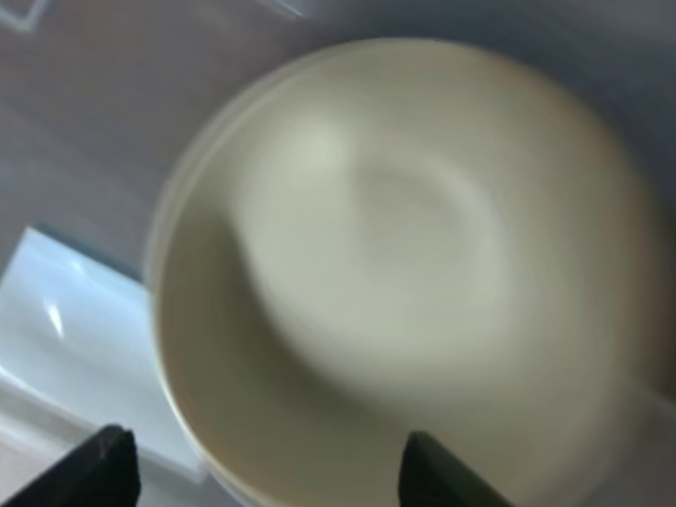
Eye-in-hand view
From the spot at pixel (124, 263) to the cream bowl near (408, 270) it is 5 inches.
The distance from the camera to the cream bowl near (408, 270) is 9 inches.
Between the spot at pixel (124, 263) and the spot at pixel (98, 446), the one more in the foreground is the spot at pixel (98, 446).
